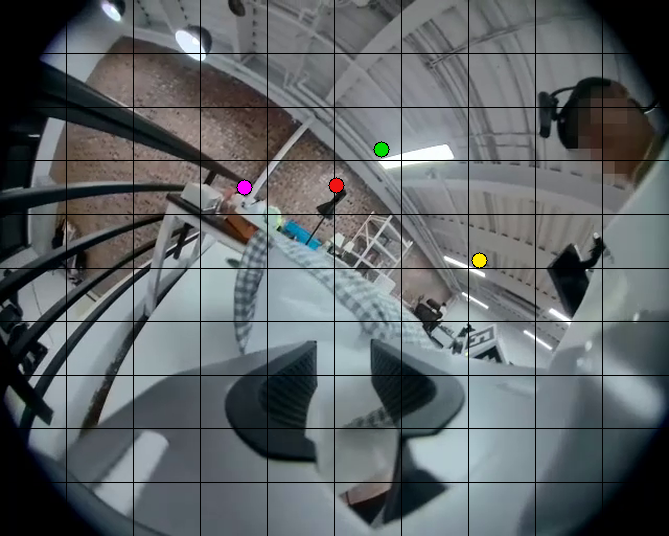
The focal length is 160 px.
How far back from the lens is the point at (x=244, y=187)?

2.28 m

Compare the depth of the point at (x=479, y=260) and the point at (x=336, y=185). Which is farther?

the point at (x=479, y=260)

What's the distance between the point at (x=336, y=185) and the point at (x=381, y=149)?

1.12 m

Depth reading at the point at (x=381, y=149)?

2.55 m

